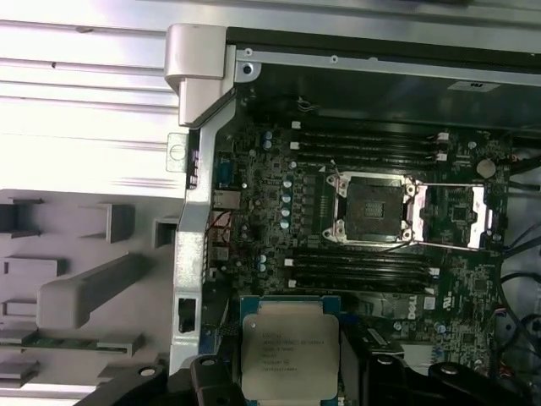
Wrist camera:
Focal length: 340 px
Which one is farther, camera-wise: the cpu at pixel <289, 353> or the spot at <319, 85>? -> the spot at <319, 85>
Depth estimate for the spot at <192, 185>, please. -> approximately 20.8 centimetres
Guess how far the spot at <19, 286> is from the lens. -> approximately 34.9 centimetres
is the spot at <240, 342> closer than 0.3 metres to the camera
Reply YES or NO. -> YES
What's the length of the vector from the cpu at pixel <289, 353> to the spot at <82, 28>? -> approximately 38.8 centimetres
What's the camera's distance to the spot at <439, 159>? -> approximately 33.2 centimetres
